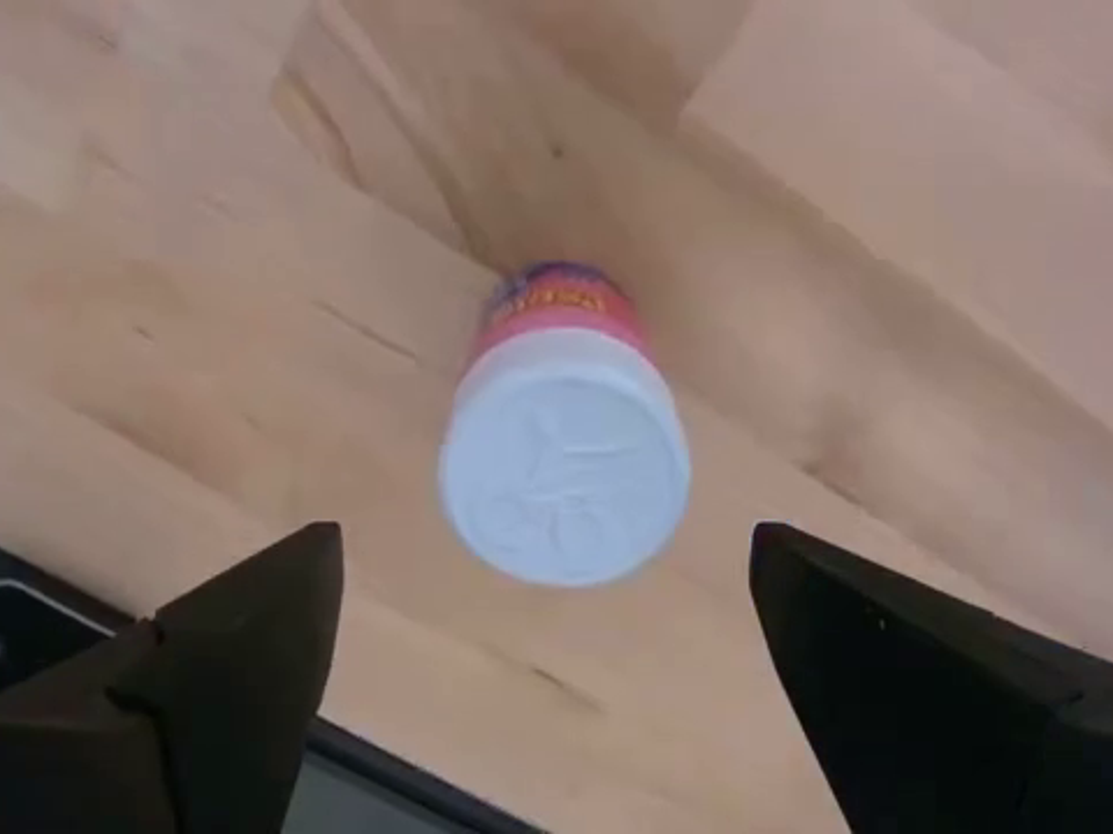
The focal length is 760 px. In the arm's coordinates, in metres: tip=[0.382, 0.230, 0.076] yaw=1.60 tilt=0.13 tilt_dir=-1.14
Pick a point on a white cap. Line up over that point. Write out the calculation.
White cap: at (564, 464)
Where the gripper would land: (558, 536)
Gap right in the picture ~ 0.000 m
Gap up in the picture ~ 0.011 m
Picture right, in the arm's axes = (cos(yaw), sin(yaw)) = (cos(1.60), sin(1.60)) = (-0.029, 1.000)
Picture up, in the arm's axes = (-sin(yaw), cos(yaw)) = (-1.000, -0.029)
Move = gap right * picture right + gap up * picture up = 0.000 * (-0.029, 1.000) + 0.011 * (-1.000, -0.029) = (-0.011, 0.000) m
Target = tip + move = (0.382, 0.230) + (-0.011, 0.000) = (0.371, 0.230) m
Length of the move = sqrt((-0.011)**2 + 0.000**2) = 0.011 m
Lined up before the move (within 0.02 m)? 0.011 < 0.02, so yes
